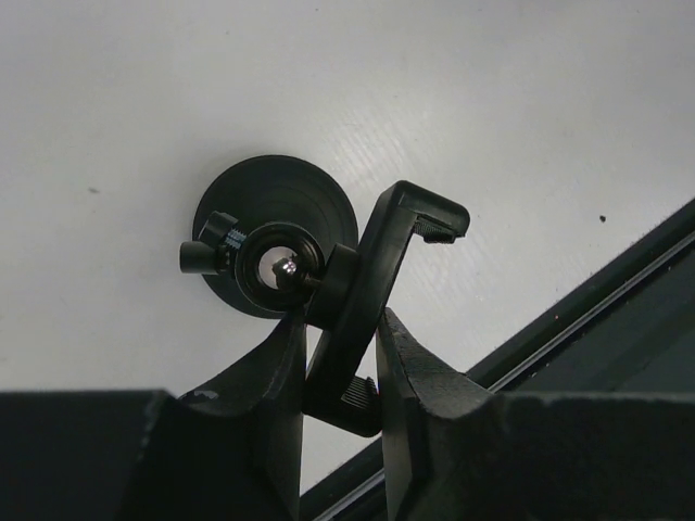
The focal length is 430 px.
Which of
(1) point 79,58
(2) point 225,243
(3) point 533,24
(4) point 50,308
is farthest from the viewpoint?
(3) point 533,24

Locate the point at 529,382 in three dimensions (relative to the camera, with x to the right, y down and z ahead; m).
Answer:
(0.151, 0.097, 0.357)

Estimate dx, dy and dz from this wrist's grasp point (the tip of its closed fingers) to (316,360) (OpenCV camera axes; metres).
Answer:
(-0.008, 0.010, -0.025)

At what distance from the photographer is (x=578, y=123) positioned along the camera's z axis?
0.329 metres

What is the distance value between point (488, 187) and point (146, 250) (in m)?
0.251

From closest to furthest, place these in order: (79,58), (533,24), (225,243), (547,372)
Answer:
(225,243) → (79,58) → (533,24) → (547,372)

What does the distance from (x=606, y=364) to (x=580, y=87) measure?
23.1 centimetres

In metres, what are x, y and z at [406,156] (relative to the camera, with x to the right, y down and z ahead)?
(0.041, -0.080, 0.309)

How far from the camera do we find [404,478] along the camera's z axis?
7.2 centimetres

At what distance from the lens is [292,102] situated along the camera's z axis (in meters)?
0.289

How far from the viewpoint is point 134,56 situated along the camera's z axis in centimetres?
26.7

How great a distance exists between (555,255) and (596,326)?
0.248 ft

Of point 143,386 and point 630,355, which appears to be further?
point 630,355

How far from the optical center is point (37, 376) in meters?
0.288

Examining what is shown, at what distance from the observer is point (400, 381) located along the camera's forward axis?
0.273ft

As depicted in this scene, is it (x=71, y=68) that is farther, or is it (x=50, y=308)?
(x=50, y=308)

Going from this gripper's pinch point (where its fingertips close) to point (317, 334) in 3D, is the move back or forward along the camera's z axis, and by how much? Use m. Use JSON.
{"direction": "forward", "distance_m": 0.165}

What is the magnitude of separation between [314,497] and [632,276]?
32.5 cm

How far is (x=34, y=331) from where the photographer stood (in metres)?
0.283

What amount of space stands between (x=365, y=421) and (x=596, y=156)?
12.44 inches

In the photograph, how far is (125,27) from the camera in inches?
10.39

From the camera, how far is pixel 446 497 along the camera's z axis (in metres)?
0.055

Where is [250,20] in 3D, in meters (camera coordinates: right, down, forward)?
(-0.065, -0.162, 0.276)

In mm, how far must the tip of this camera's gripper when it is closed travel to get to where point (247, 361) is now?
58

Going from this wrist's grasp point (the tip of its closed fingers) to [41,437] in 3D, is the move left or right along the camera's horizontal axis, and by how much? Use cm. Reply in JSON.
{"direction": "left", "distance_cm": 2.2}

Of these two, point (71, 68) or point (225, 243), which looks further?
point (71, 68)

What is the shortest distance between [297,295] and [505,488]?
99 millimetres
